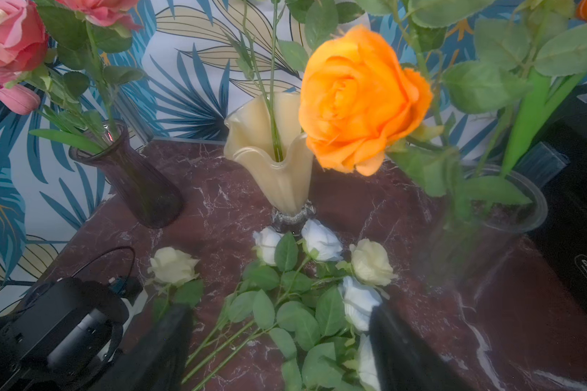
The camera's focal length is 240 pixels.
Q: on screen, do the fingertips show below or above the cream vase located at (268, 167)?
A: Below.
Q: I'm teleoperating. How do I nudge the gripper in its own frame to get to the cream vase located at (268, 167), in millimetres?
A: Left: 16 mm / down: 40 mm / forward: 222 mm.
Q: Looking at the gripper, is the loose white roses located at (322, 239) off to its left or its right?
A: Right.
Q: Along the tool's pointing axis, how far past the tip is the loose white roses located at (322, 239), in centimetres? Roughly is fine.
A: 25 cm.
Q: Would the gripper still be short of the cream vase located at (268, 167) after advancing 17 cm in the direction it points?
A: Yes.
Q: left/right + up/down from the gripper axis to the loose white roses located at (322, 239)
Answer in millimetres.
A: Right: 69 mm / down: 169 mm.
